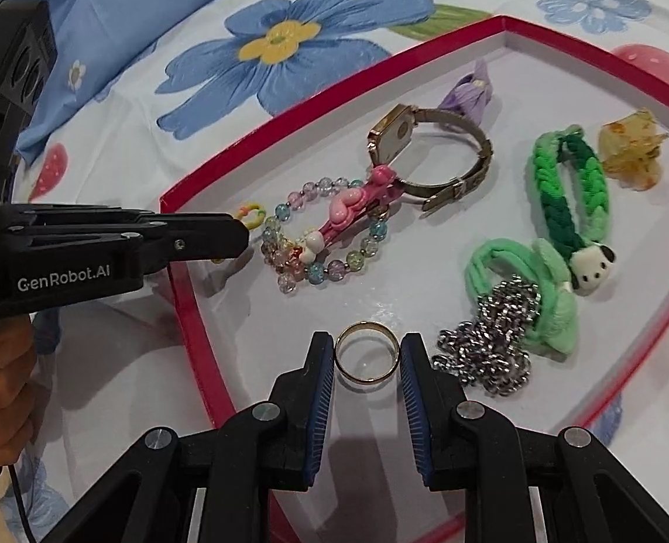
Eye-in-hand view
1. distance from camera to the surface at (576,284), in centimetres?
12cm
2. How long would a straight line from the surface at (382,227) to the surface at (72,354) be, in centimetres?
16cm
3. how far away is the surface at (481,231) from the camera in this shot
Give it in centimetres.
15cm
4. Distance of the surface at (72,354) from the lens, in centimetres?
13cm
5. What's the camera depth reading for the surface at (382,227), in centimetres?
16cm
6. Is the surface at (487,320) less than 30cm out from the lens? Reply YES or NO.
YES
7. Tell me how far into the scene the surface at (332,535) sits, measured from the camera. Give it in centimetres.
10cm
